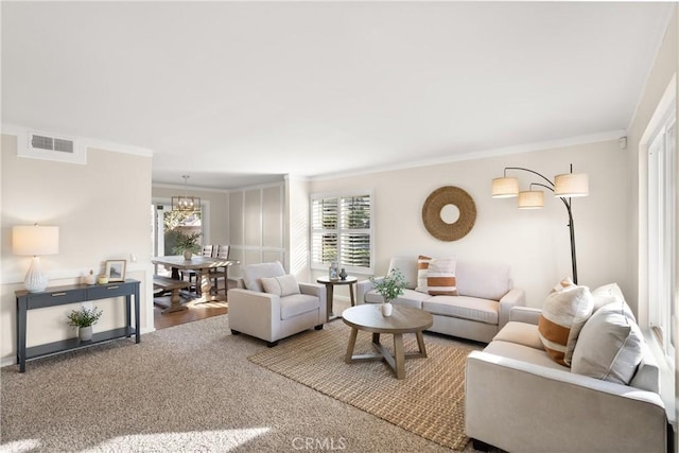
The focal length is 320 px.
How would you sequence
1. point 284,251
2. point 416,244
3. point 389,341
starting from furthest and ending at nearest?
point 284,251 > point 416,244 > point 389,341

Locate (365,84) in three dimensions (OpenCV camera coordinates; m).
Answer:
(0.19, -1.03, 2.35)

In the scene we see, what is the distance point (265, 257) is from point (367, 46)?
248 inches

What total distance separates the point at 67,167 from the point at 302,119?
2.75m

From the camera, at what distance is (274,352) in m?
3.46

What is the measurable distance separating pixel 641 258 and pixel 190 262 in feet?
20.7

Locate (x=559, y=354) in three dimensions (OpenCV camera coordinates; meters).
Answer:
(1.46, 0.85, 2.15)

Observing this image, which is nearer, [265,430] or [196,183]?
[265,430]

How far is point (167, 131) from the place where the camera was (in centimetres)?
344

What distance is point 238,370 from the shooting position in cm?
303

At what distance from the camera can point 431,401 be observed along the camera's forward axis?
249 cm

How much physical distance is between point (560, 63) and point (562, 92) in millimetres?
562

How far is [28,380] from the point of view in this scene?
286 cm

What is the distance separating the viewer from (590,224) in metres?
3.66

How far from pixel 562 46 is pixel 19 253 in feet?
15.2

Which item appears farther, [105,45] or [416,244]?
[416,244]

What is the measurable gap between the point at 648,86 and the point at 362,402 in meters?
3.05

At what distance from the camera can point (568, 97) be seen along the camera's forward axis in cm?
262

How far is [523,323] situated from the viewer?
310cm

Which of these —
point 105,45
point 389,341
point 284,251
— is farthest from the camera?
point 284,251

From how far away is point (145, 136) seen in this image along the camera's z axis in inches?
143

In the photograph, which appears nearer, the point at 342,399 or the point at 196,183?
the point at 342,399

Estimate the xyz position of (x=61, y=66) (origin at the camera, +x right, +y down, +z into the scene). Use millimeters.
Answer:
(-1788, -1028, 2086)
